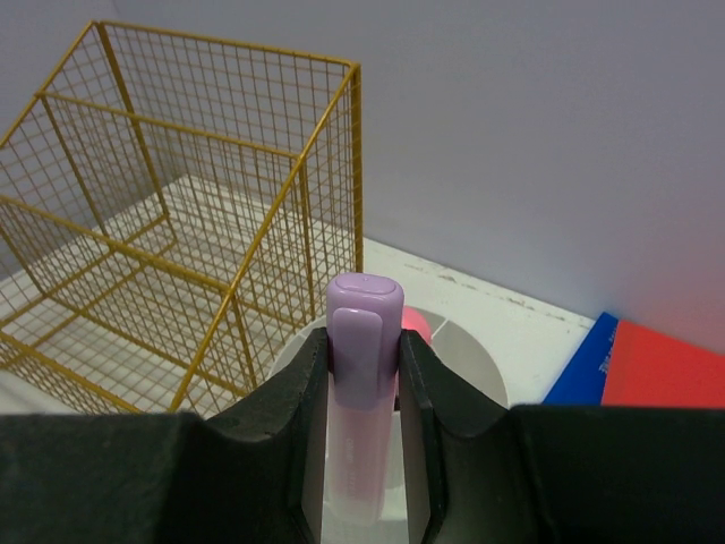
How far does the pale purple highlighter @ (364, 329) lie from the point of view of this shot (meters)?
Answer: 0.130 meters
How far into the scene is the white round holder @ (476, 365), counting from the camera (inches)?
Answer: 11.8 inches
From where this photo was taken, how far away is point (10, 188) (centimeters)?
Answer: 49.2 centimeters
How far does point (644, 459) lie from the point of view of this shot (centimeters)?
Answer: 3.2 centimeters
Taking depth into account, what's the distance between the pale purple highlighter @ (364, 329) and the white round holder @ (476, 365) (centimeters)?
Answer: 18.9 centimeters
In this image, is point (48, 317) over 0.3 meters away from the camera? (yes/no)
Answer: yes
